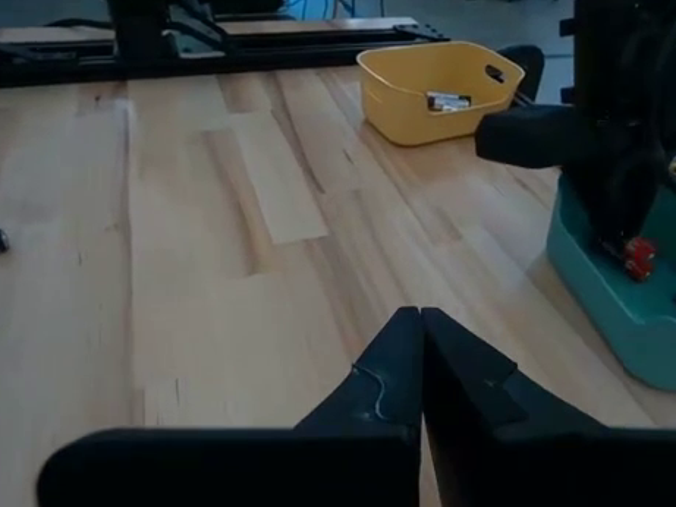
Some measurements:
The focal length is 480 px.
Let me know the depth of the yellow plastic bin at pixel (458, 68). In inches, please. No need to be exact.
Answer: Roughly 21 inches
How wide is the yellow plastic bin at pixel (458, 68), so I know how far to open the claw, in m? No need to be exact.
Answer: Roughly 0.16 meters
